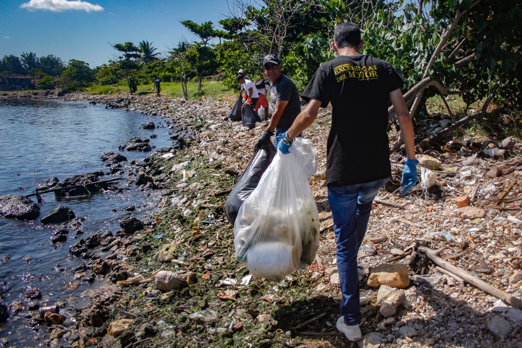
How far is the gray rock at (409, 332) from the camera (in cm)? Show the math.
Endpoints: (398, 331), (417, 331)
Actual size ≈ 11.8 cm
Size in pixels = 417 - 398 = 19 px
Focal length ≈ 380 px
Distance from the camera = focal length · actual size / size in pixels = 380 · 11.8 / 19 = 236.0 cm
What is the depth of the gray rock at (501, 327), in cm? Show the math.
Endpoints: (490, 320), (510, 333)
Actual size ≈ 14.2 cm
Size in pixels = √((510 - 490)² + (333 - 320)²) = 24 px
Distance from the camera = focal length · actual size / size in pixels = 380 · 14.2 / 24 = 224.8 cm
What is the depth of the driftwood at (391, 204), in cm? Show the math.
Endpoints: (373, 200), (404, 207)
Actual size ≈ 34.7 cm
Size in pixels = √((404 - 373)² + (207 - 200)²) = 32 px
Distance from the camera = focal length · actual size / size in pixels = 380 · 34.7 / 32 = 412.1 cm
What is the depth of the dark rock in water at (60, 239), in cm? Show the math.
Endpoints: (51, 239), (66, 237)
Actual size ≈ 26.1 cm
Size in pixels = √((66 - 51)² + (239 - 237)²) = 15 px
Distance from the camera = focal length · actual size / size in pixels = 380 · 26.1 / 15 = 661.2 cm
